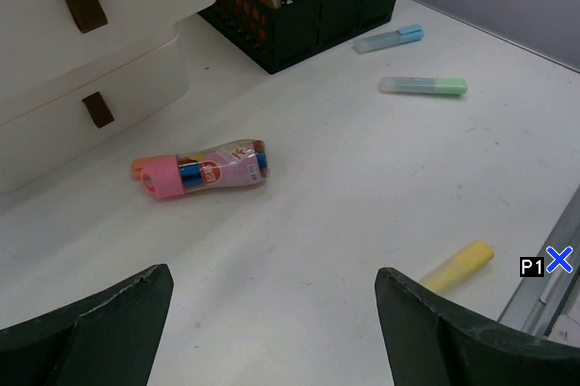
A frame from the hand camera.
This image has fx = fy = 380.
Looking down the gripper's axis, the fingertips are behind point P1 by 14.8 centimeters.
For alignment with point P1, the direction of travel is right.
